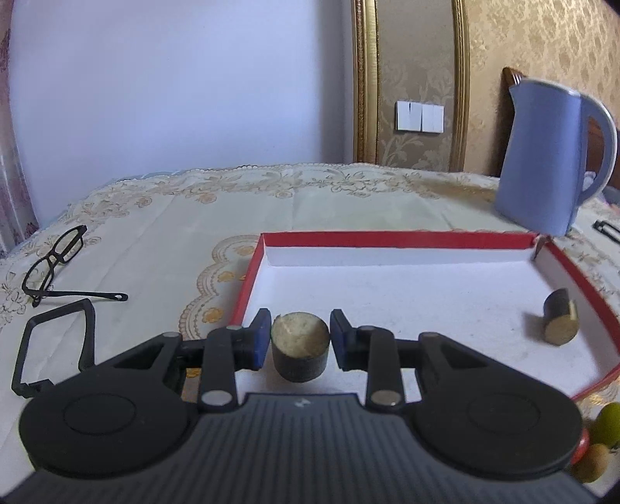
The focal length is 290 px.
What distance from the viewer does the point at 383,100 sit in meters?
0.73

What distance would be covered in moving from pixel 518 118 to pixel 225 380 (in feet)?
1.58

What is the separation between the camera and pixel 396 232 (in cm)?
25.4

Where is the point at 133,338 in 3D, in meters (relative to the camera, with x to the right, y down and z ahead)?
(-0.133, 0.073, 0.192)

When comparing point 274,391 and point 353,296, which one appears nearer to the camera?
point 274,391

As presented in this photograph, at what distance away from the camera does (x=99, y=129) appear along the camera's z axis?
2.304ft

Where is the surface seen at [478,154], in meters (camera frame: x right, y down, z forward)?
(0.650, -0.334, 0.885)

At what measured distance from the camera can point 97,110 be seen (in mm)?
671

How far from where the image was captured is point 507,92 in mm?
786

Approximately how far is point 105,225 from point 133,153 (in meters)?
0.51

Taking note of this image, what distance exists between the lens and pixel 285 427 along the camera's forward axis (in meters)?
0.05

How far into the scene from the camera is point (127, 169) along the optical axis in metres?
0.78

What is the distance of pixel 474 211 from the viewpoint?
15.02 inches

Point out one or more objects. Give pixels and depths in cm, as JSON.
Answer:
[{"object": "red box lid", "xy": [395, 237], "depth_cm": 25.5}]

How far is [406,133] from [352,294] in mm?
723

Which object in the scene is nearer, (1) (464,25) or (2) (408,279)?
(2) (408,279)

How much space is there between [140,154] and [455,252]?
34.75 inches

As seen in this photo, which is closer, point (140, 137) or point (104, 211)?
point (104, 211)
